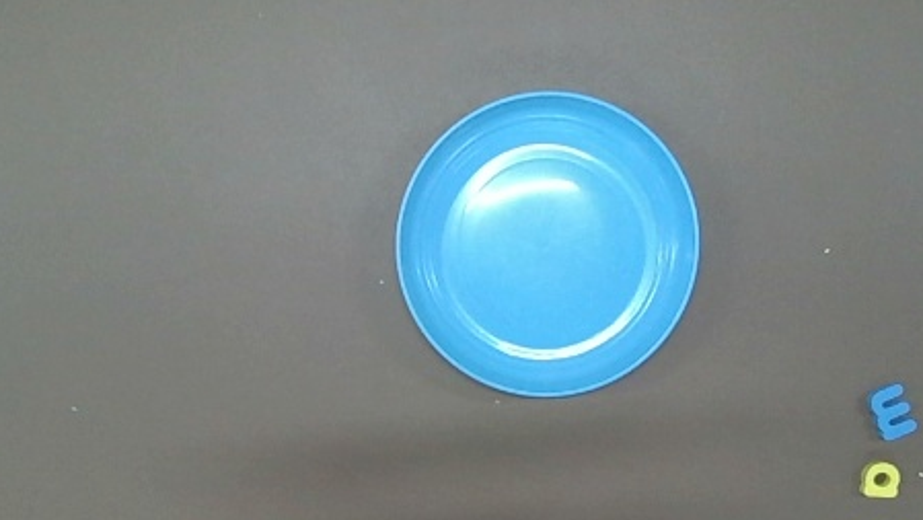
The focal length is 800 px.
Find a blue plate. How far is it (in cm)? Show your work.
Position in the image: (547, 235)
Edges: (547, 93), (547, 395)
Apparent span = 395 - 93 = 302 px
Real span ~ 19.7 cm
Distance from the camera = focal length * real span / apparent span = 800 * 19.7 / 302 = 52.2 cm
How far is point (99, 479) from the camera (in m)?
0.57
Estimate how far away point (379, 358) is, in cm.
55.7
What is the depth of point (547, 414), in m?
0.56
